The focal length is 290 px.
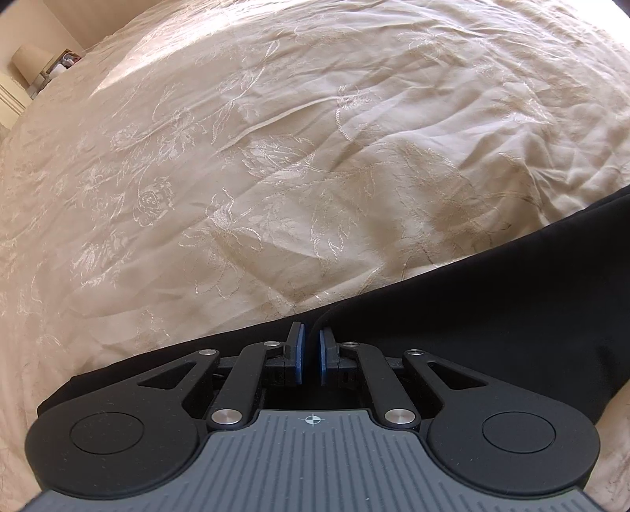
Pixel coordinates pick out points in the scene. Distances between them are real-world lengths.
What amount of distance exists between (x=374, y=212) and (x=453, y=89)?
15.9 cm

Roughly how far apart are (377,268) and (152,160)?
0.267m

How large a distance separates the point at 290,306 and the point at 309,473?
14.6cm

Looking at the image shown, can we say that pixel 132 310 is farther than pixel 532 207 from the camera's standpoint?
Yes

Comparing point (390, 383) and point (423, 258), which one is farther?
point (423, 258)

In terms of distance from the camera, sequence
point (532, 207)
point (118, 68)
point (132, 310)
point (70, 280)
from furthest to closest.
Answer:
point (118, 68), point (70, 280), point (132, 310), point (532, 207)

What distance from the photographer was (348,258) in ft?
0.623

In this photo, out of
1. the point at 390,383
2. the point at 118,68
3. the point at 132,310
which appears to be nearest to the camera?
the point at 390,383

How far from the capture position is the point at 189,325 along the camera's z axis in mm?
197

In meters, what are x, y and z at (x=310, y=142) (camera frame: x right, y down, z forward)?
(-0.002, -0.098, 0.224)

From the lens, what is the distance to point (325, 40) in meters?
0.274

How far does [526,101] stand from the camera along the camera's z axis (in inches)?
7.52

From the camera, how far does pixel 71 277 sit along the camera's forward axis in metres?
0.254

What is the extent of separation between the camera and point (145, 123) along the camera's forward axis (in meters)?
0.320

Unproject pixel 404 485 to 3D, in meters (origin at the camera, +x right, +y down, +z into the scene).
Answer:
(0.017, 0.041, 0.040)

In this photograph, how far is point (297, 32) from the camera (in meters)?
0.296

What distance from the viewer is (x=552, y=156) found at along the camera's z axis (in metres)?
0.171

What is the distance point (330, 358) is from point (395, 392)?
0.121 ft

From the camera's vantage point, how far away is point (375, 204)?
7.73 inches

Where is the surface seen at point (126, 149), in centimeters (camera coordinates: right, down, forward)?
(-24.7, -15.0, 30.9)

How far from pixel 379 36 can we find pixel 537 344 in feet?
1.116

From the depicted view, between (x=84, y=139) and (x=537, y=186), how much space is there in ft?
2.130

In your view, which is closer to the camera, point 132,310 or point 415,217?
point 415,217
